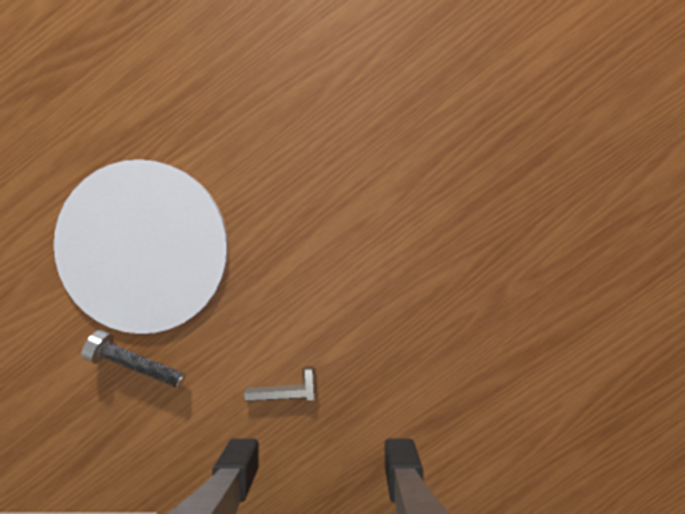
> Would you say pixel (122, 228) is left or right of the gripper?
a: left b: right
a: left
> In the tool frame, what's the up-or-down component of the offset to the bolt from the tool axis? (Unit: inches)
Up 0.7 inches
> Can you tell which is nearer the fingertips, the hex key or the coaster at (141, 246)?
a: the coaster b: the hex key
b: the hex key
> What is the full left/right, up/down, forward/back move of the jaws toward pixel (60, 84)?
a: left 5.2 inches; up 6.0 inches; forward 2.4 inches b: right 5.2 inches; down 6.0 inches; forward 2.4 inches c: left 5.2 inches; down 6.0 inches; forward 2.4 inches d: right 5.2 inches; up 6.0 inches; forward 2.4 inches
a: left 5.2 inches; up 6.0 inches; forward 2.4 inches
